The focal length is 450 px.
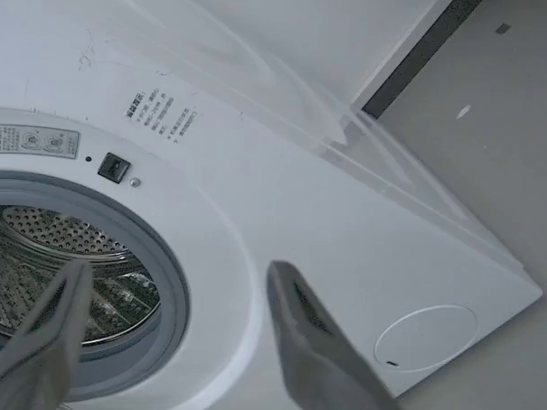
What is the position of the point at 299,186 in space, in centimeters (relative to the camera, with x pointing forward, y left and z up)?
(38.9, -2.0, 1.5)

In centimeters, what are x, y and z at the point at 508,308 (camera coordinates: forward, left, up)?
(53.2, -24.8, -11.3)

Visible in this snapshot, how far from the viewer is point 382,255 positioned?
452mm

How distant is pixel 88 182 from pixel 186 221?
3.79 inches

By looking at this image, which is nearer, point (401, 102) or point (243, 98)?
point (243, 98)

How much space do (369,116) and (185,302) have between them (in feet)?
1.82

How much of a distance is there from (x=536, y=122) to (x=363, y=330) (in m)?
0.39

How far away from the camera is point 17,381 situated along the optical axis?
0.07 meters

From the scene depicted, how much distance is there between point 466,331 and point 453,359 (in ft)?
0.26

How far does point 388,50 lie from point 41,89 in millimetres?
711

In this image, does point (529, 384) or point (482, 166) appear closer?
point (529, 384)

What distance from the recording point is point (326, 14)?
0.83 meters

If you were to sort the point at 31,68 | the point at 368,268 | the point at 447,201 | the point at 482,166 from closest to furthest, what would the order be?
the point at 31,68
the point at 368,268
the point at 447,201
the point at 482,166

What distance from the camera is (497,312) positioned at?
1.750 ft

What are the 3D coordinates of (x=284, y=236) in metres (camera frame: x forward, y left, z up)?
(0.414, -0.009, -0.028)

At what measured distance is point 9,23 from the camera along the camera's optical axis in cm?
27.3

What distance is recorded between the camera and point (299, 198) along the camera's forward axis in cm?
39.5

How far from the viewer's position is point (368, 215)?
0.42 meters

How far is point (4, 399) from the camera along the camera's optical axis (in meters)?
0.07

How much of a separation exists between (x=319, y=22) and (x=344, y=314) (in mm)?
548

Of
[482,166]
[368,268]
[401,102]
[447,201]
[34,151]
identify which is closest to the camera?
[34,151]

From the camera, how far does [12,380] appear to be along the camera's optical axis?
0.234ft

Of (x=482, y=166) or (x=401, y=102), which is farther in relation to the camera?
(x=401, y=102)
